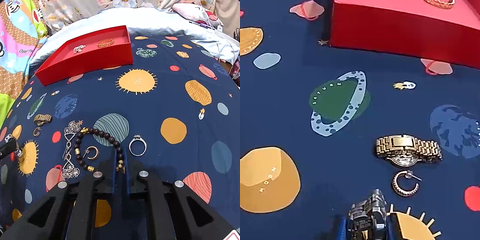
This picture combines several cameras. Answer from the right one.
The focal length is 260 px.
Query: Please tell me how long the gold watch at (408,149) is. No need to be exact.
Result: 2 inches
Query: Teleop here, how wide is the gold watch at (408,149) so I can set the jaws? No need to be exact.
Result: 1 inch
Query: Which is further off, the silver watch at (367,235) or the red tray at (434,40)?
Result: The red tray
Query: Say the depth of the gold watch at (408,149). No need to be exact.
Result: 7 inches
